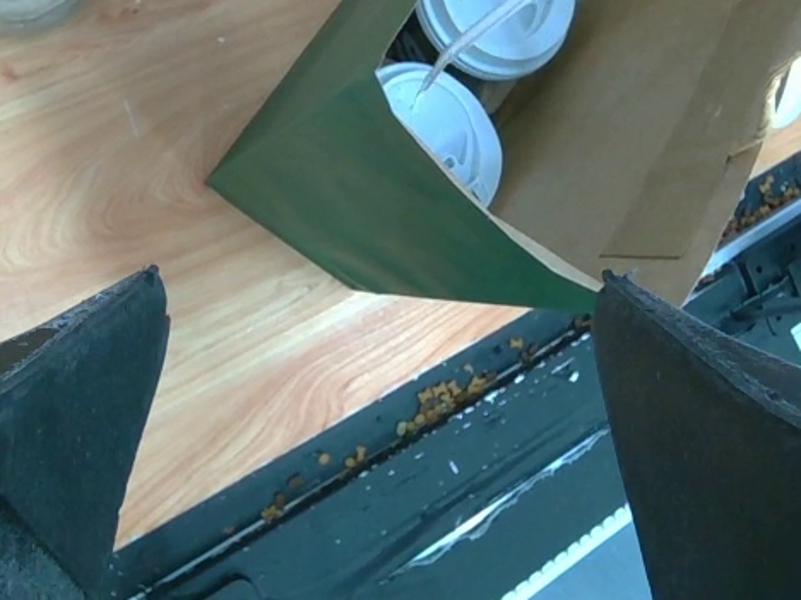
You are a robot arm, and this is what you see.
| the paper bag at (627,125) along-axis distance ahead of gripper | 13.1 cm. |
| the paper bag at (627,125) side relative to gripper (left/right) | Right. |
